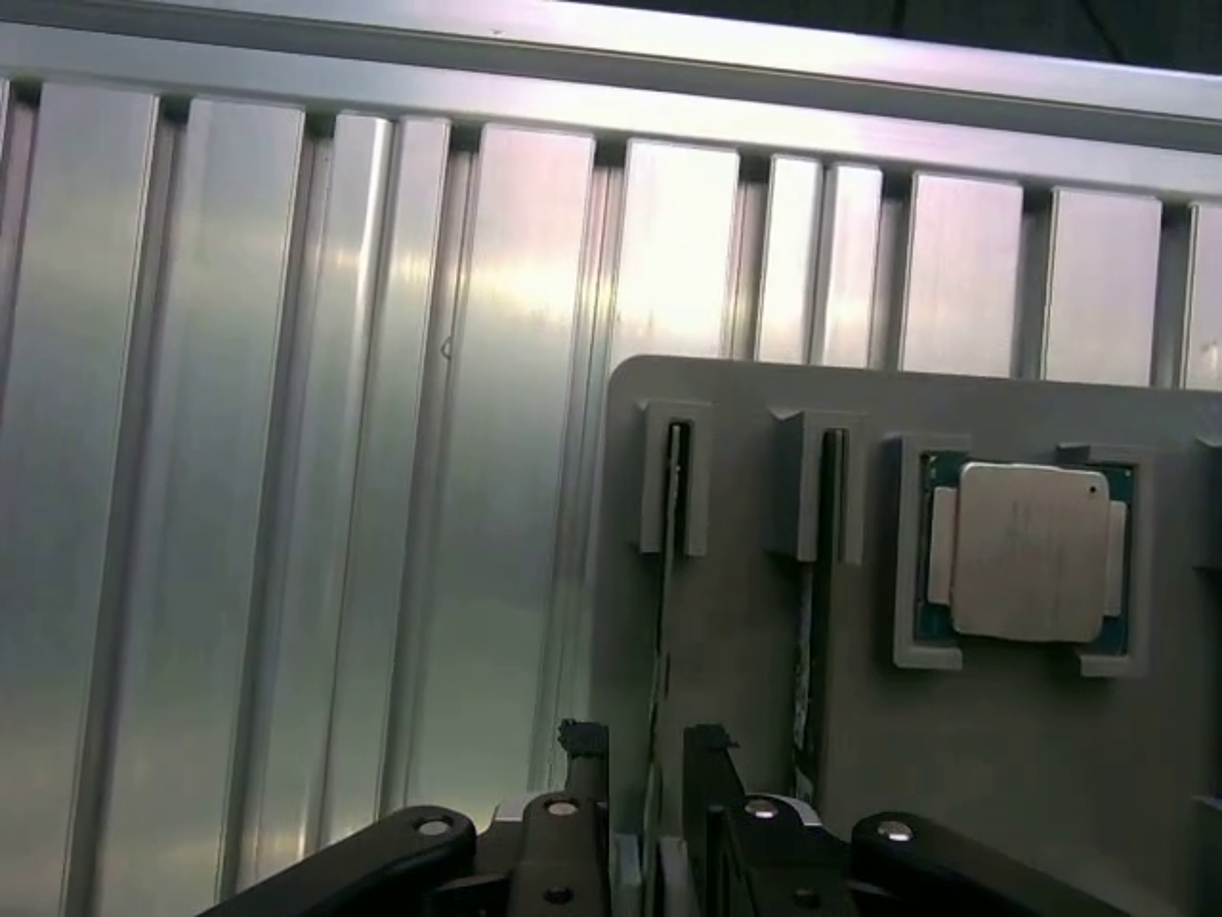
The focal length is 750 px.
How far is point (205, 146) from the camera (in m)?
0.203
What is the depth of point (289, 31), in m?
0.204
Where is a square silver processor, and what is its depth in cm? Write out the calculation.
Pixel: (1028, 581)
Endpoints: (1027, 641), (1034, 467)
Apparent span = sqrt((1034 - 1027)^2 + (641 - 467)^2) = 174 px
Physical span: about 4.2 cm
Depth = focal length * physical span / apparent span = 750 * 4.2 / 174 = 18.1 cm
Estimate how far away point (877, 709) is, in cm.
19.2
